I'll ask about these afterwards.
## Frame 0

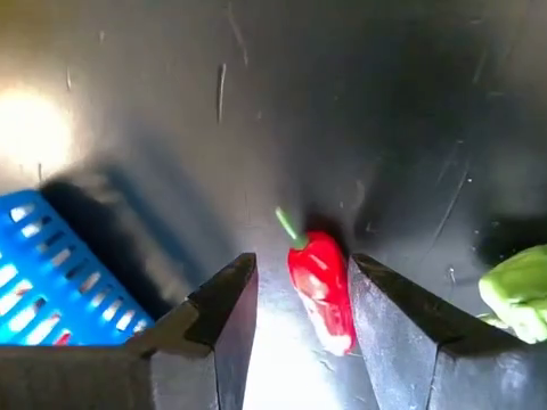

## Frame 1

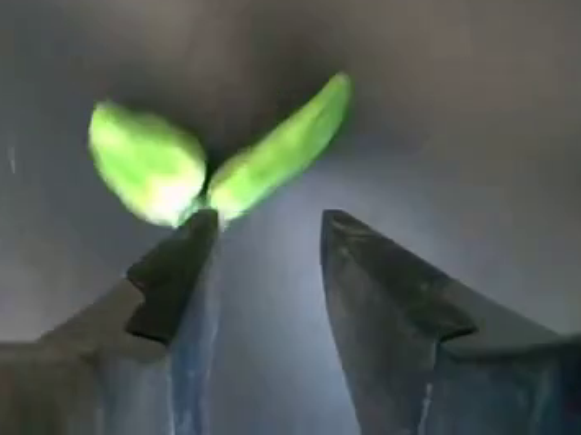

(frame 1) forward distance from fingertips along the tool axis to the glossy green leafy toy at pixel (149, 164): 4 centimeters
